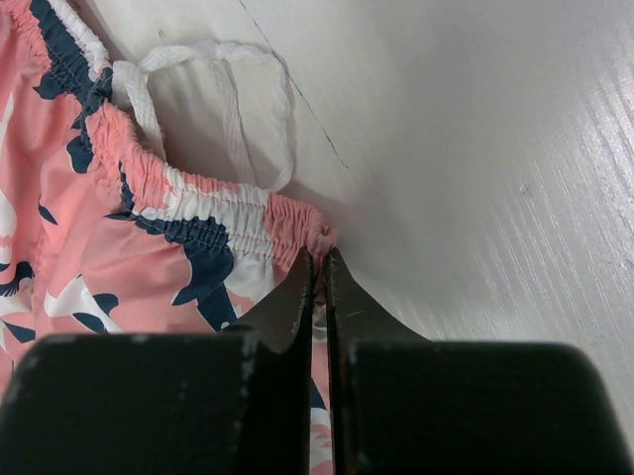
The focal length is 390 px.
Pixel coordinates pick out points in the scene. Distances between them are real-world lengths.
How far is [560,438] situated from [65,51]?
0.232m

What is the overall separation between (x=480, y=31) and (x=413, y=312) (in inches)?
4.06

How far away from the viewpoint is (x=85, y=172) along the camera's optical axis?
0.186 metres

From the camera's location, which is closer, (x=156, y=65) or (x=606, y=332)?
(x=606, y=332)

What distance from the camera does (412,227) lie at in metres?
0.147

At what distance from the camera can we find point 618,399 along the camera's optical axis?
133 mm

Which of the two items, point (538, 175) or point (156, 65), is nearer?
point (538, 175)

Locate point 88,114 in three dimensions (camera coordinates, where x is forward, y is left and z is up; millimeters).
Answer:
(169, 116, 60)

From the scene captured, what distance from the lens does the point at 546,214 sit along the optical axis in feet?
0.413

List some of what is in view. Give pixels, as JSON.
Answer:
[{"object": "white braided cord", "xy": [128, 76]}]

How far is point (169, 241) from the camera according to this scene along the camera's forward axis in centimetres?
16.5

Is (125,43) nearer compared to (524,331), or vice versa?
(524,331)

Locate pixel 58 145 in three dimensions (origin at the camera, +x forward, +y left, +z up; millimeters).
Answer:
(189, 146, 51)

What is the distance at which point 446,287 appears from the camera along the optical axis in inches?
5.82

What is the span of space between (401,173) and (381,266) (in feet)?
0.127

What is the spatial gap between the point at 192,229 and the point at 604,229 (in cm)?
15.0

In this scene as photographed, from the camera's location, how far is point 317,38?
0.143 meters

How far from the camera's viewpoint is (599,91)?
0.112 meters
